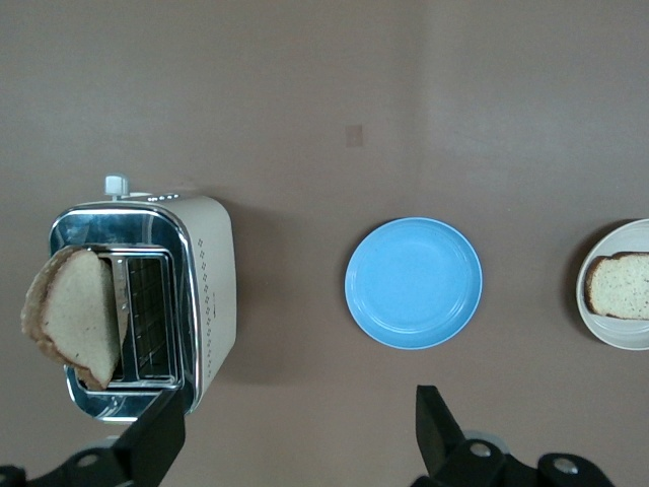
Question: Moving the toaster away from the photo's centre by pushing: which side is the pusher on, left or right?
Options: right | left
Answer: right

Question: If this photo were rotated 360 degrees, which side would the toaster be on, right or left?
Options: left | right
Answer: left

